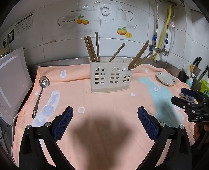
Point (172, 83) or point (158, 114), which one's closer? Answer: point (158, 114)
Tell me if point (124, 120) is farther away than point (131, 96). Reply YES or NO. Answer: NO
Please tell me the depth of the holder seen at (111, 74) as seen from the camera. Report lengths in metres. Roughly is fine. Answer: 0.31
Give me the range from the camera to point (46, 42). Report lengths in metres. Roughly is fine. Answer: 0.31
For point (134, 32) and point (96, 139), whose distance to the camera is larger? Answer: point (134, 32)
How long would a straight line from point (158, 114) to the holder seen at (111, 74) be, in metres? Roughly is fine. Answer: 0.26
